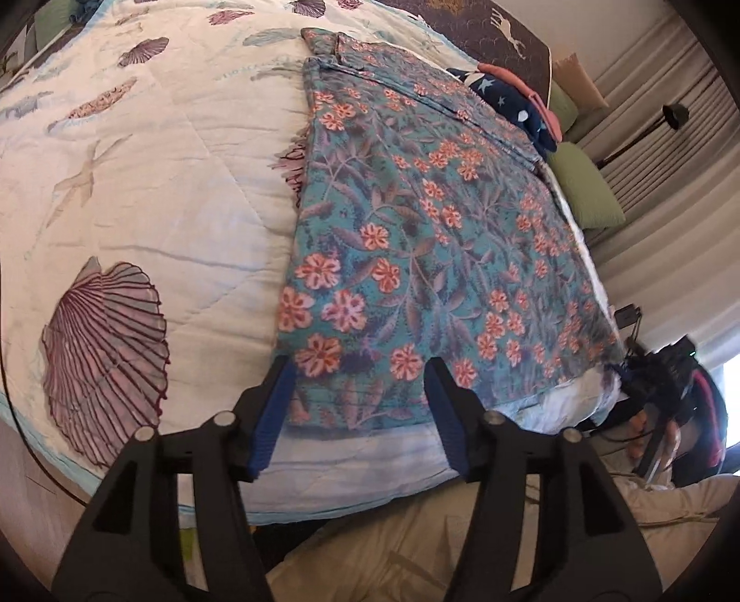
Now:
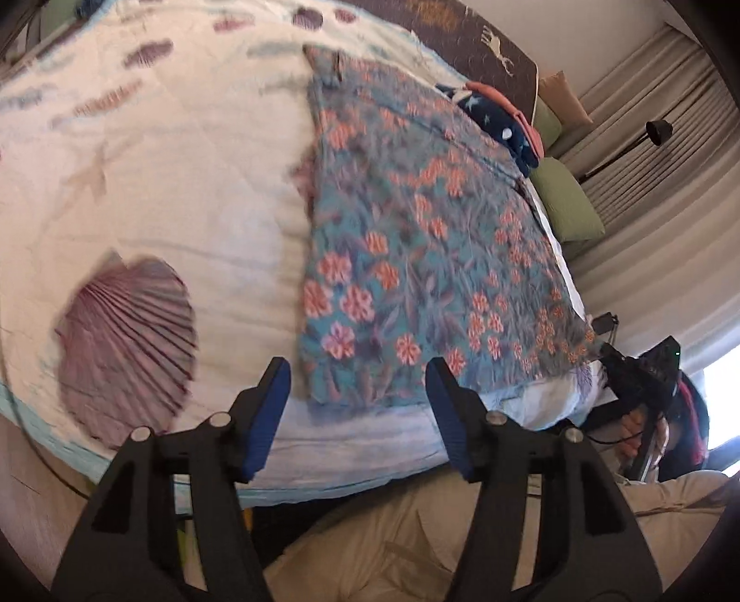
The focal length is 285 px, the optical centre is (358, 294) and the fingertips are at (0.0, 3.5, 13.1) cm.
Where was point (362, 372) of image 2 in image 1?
[345, 389]
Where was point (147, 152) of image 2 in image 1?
[135, 150]
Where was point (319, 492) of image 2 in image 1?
[310, 514]
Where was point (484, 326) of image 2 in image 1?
[503, 328]
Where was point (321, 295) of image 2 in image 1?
[298, 303]
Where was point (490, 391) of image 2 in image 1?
[507, 402]
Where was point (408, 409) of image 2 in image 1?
[408, 429]
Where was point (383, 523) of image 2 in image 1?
[386, 533]
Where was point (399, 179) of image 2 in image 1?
[405, 162]
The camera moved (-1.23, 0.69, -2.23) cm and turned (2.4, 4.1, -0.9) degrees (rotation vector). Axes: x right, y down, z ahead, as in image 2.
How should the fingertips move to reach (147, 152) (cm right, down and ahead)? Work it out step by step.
Match in image 1: (135, 150)
Lens distortion: too large to triangulate
Estimated depth ≈ 16.5 cm
Right of the camera ≈ -17.6 cm
Down from the camera ≈ -11.8 cm
Offset = (right, down, depth) - fingertips = (-17.6, -11.8, 16.5) - (0.0, 3.5, 13.1) = (-17.6, -15.3, 3.4) cm
Between the fingers? no
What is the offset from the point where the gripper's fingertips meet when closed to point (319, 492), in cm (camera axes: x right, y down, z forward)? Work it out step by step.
Match in image 1: (310, 514)
Lens distortion: too large to triangulate
Estimated depth ≈ 11.8 cm
Right of the camera ≈ -2.0 cm
Down from the camera ≈ 10.0 cm
Offset = (right, down, depth) - fingertips = (-2.0, 10.0, 11.8) - (0.0, 3.5, 13.1) = (-2.0, 6.5, -1.3) cm
Between the fingers? no
